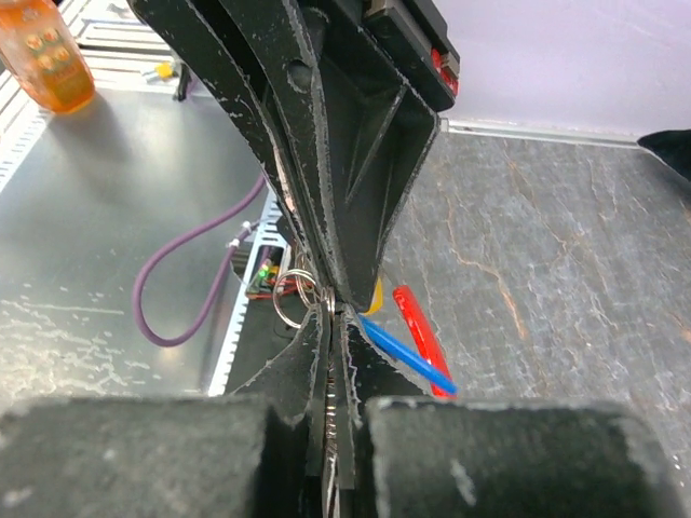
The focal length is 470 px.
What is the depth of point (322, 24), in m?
0.137
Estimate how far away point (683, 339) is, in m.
0.463
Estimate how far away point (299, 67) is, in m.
0.132
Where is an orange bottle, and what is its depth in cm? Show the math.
Location: (24, 27)
Edge pixels: (6, 66), (66, 26)
Apparent size = sqrt((66 - 6)^2 + (66 - 26)^2) = 72 px
Real size ≈ 9.0 cm
Depth = focal length * real size / apparent size = 470 * 9.0 / 72 = 58.8 cm
